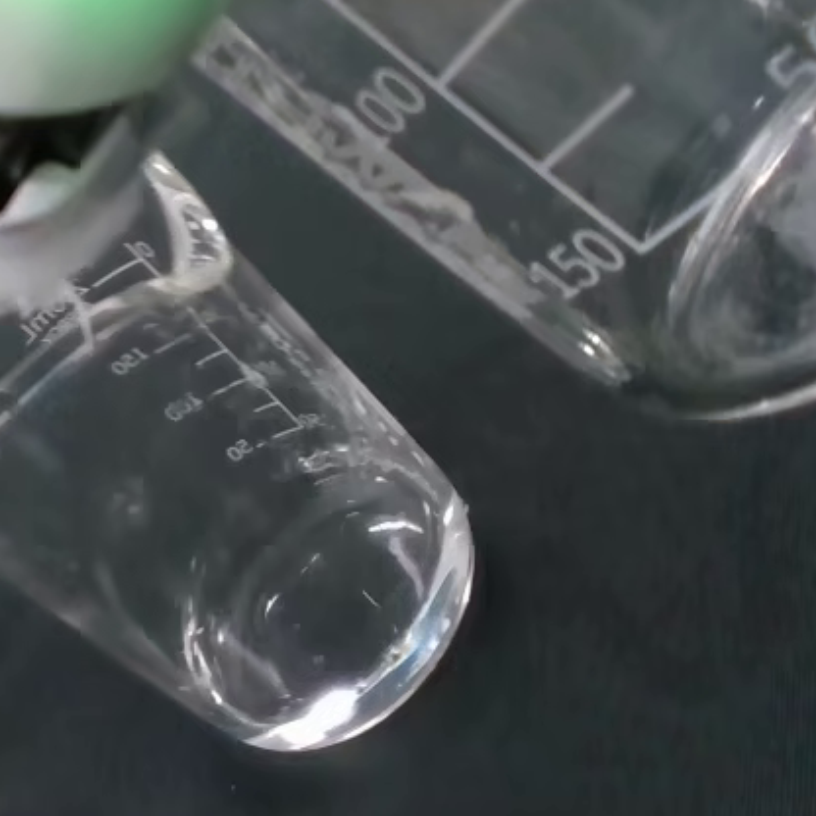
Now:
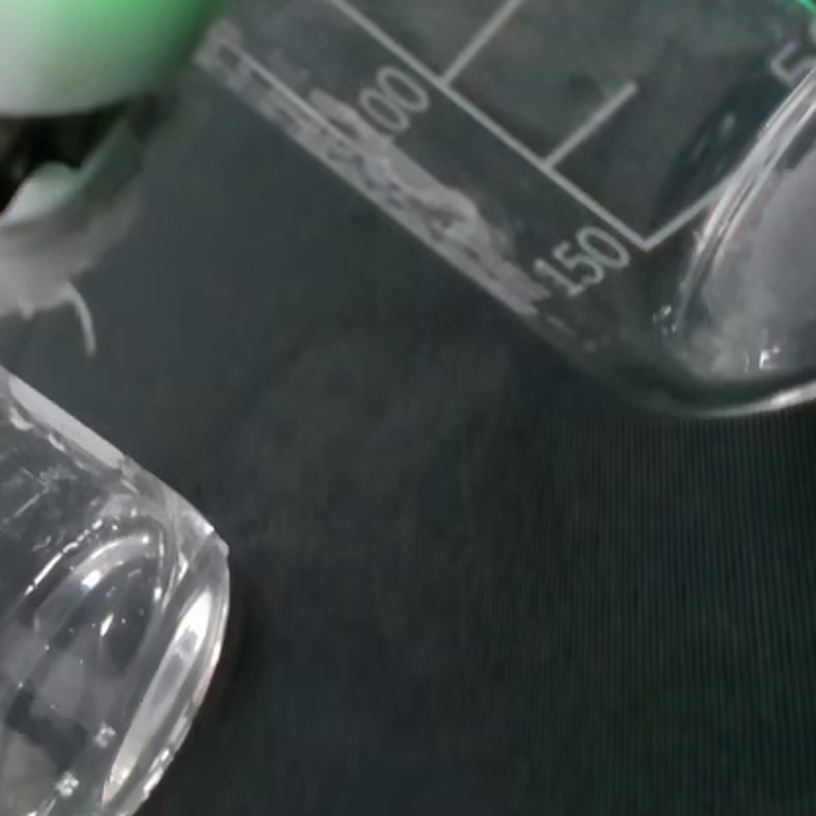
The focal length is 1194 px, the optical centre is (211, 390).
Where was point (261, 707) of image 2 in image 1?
[516, 646]
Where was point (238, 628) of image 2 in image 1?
[482, 578]
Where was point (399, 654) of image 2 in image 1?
[651, 631]
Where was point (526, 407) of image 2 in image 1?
[762, 454]
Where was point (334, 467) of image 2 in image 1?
[568, 459]
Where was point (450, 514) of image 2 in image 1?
[692, 528]
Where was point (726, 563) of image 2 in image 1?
out of view
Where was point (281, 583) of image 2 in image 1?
[523, 548]
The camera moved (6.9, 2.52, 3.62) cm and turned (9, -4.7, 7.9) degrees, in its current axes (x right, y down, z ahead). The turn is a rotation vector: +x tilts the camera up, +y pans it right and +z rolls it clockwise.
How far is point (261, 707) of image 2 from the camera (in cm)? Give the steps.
In image 1: (516, 646)
Lens distortion: small
Corrected for the turn = (516, 646) rotated by (-9, 4.7, -7.9) degrees = (688, 804)
Parallax in x = 688 − 261 = 427 px
Pixels from centre = 688 − 211 = 477 px
Depth = (focal length × move right − pixels from centre × move ahead) / parallax = (1194 × 6.9 − 477 × 3.62) / 427 = (8238.6 − 1726.74) / 427 = 6511.86 / 427 = 15.3 cm
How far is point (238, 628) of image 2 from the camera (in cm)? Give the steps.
In image 1: (482, 578)
Lens distortion: small
Corrected for the turn = (482, 578) rotated by (-9, 4.7, -7.9) degrees = (637, 734)
Parallax in x = 637 − 238 = 399 px
Pixels from centre = 637 − 211 = 426 px
Depth = (focal length × move right − pixels from centre × move ahead) / parallax = (1194 × 6.9 − 426 × 3.62) / 399 = (8238.6 − 1542.12) / 399 = 6696.48 / 399 = 16.8 cm
